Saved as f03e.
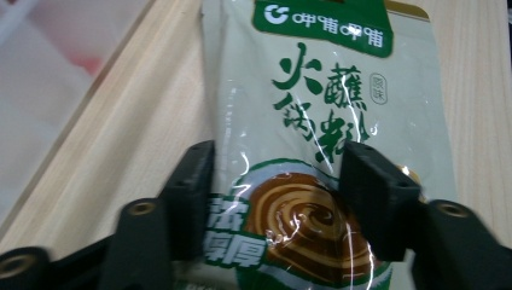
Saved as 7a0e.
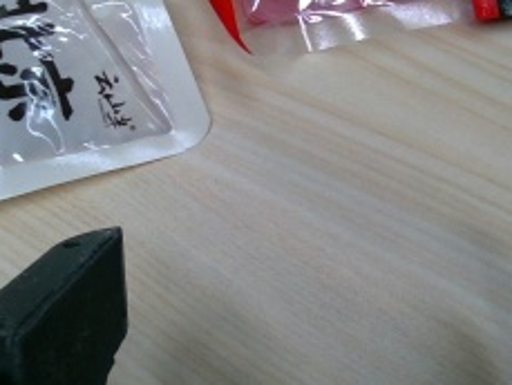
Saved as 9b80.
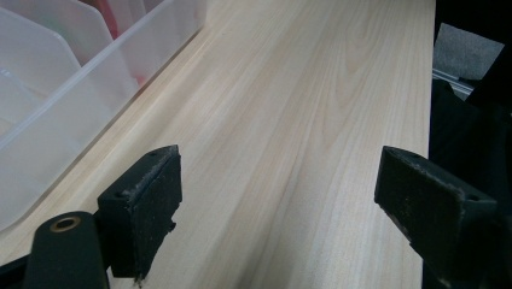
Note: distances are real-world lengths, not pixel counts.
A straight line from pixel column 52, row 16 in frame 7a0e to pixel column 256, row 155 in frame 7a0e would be 71 mm long.
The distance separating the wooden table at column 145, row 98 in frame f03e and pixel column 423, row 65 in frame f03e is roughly 140 mm.
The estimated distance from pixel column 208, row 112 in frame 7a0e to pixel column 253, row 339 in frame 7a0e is 67 mm.
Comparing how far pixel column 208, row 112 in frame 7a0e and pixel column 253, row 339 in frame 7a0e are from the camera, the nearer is pixel column 253, row 339 in frame 7a0e.
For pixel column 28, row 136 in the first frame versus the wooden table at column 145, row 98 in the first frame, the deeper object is the wooden table at column 145, row 98 in the first frame.
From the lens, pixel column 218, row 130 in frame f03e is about 91 mm away.
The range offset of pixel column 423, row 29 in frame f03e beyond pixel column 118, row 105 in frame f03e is 23 mm.
